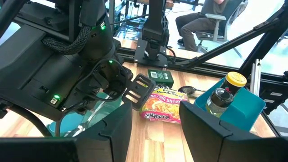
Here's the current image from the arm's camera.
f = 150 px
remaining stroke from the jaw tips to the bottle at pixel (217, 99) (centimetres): 19
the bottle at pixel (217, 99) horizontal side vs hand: right
